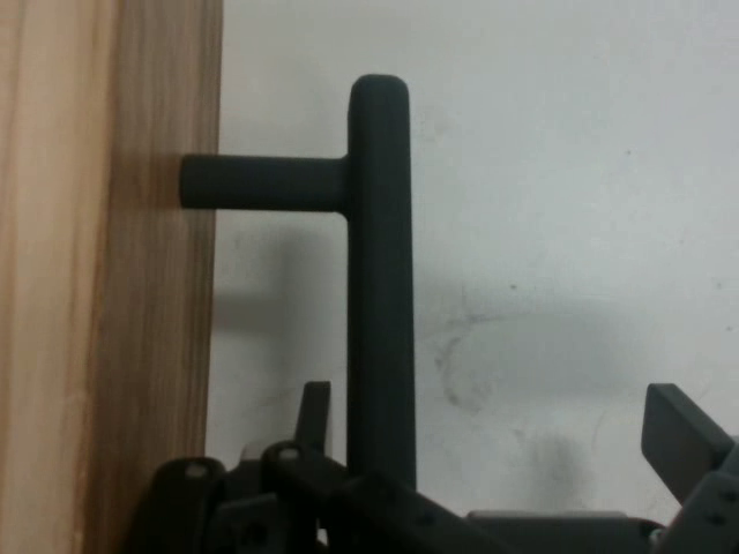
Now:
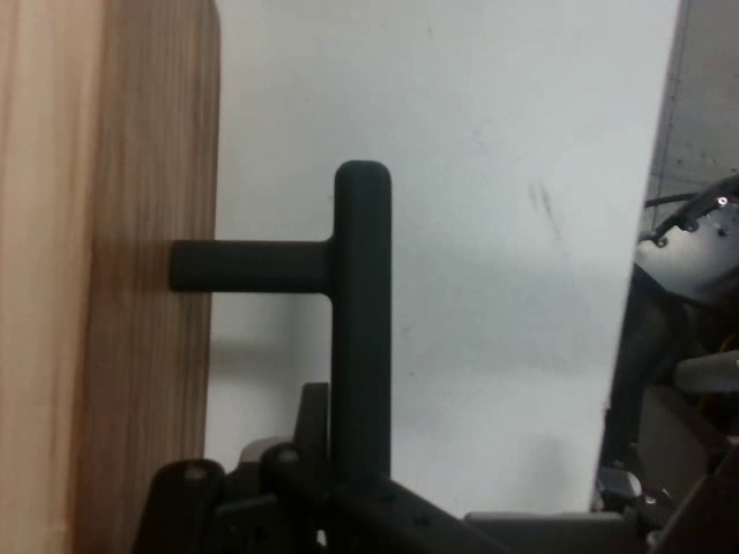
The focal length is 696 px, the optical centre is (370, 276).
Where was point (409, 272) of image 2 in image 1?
[713, 229]
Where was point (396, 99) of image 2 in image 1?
[682, 62]
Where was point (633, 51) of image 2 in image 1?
out of view
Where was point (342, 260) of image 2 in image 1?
moved
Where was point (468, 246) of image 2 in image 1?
out of view
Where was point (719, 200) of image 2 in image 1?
out of view
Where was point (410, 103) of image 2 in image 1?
[696, 65]
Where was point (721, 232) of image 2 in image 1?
out of view
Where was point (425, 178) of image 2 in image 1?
[718, 137]
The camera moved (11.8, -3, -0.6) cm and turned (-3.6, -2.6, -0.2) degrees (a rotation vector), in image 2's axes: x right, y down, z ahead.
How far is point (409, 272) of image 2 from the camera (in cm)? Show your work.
Match in image 1: (713, 229)
Lens distortion: small
Corrected for the turn = (713, 229) rotated by (3.6, 2.6, 0.2) degrees = (756, 184)
Disparity in x = 756 - 409 = 347 px
Pixels from centre = 756 - 370 = 386 px
Depth = (focal length · move right - pixels from centre · move ahead) / disparity = (696 · 11.8 - 386 · (-0.6)) / 347 = (8212.8 - (-231.6)) / 347 = 8444.4 / 347 = 24.3 cm
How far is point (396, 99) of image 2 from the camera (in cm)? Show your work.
Match in image 1: (682, 62)
Lens distortion: small
Corrected for the turn = (682, 62) rotated by (3.6, 2.6, 0.2) degrees = (729, 9)
Disparity in x = 729 - 396 = 333 px
Pixels from centre = 729 - 370 = 359 px
Depth = (focal length · move right - pixels from centre · move ahead) / disparity = (696 · 11.8 - 359 · (-0.6)) / 333 = (8212.8 - (-215.4)) / 333 = 8428.2 / 333 = 25.3 cm
